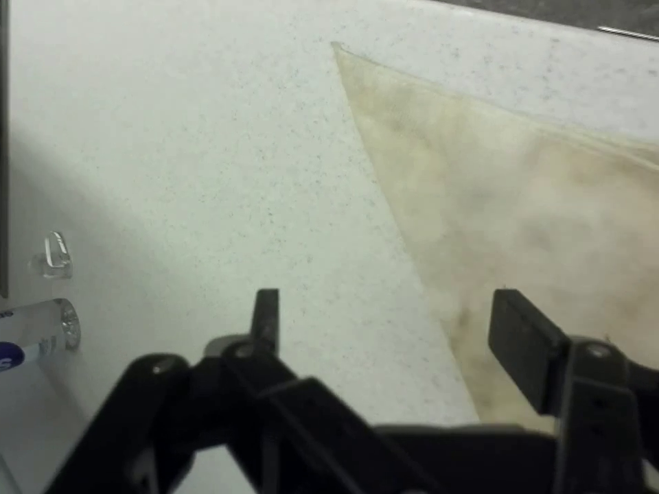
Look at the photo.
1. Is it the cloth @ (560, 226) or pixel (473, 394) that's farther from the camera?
Pixel (473, 394).
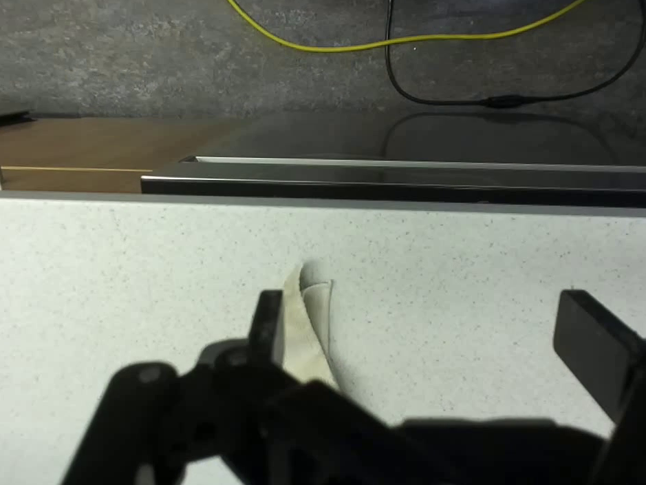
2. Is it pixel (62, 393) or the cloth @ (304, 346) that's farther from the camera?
Pixel (62, 393).
